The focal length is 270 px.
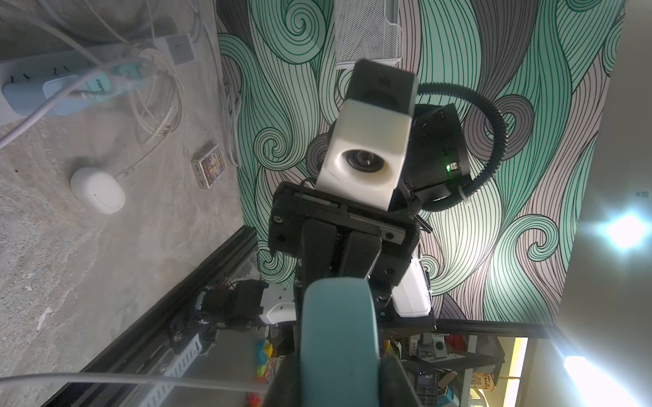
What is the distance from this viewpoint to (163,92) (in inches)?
19.25

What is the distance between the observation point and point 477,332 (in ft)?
2.726

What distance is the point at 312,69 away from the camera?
0.730 metres

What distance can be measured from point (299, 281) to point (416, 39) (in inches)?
27.34

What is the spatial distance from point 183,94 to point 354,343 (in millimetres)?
576

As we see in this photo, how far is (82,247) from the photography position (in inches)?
13.80

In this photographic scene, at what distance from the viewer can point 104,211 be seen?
357 mm

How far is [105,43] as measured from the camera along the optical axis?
383 millimetres

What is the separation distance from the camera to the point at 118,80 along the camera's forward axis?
0.311 metres

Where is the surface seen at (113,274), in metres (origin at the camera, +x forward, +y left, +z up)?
(0.391, 0.294, -0.093)

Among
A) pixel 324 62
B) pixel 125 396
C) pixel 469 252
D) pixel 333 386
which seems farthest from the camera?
pixel 469 252

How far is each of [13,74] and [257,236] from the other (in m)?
0.644

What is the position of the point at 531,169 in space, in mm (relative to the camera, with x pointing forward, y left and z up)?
(716, -551, 84)

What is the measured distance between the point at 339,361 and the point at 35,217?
382mm

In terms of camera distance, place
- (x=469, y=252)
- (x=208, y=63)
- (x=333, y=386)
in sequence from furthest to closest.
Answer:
(x=469, y=252), (x=208, y=63), (x=333, y=386)

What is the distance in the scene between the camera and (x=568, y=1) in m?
0.627

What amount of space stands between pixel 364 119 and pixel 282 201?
83 mm

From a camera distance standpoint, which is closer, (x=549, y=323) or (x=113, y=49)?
(x=113, y=49)

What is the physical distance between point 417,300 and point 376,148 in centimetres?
33.1

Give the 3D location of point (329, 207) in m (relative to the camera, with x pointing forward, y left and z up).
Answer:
(0.179, -0.002, -0.003)

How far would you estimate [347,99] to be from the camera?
4.72 inches

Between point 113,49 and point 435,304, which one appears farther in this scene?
point 435,304

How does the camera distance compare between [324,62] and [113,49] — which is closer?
[113,49]
